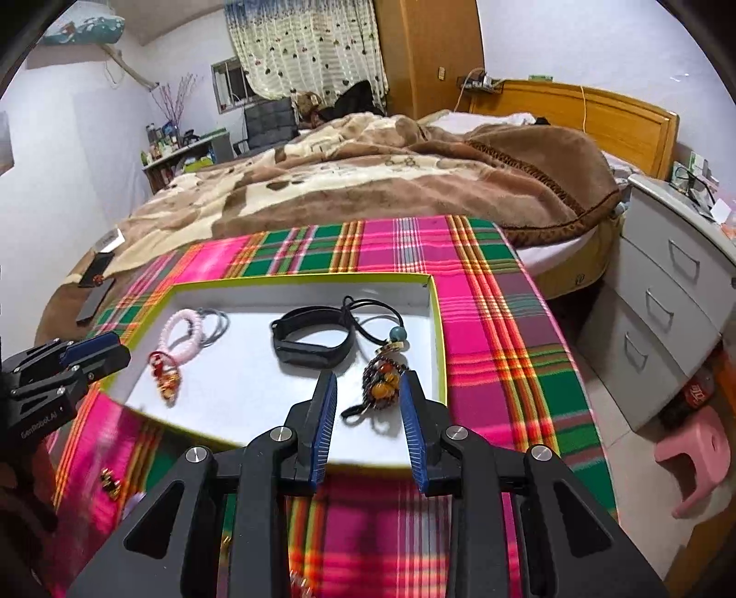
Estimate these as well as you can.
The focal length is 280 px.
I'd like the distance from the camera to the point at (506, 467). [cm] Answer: 6.6
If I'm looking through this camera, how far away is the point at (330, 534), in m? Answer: 0.119
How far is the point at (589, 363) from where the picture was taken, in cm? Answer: 68.9
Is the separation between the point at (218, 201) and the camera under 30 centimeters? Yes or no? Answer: No
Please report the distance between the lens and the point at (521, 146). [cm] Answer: 63.5
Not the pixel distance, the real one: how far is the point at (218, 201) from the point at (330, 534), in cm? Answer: 87.7
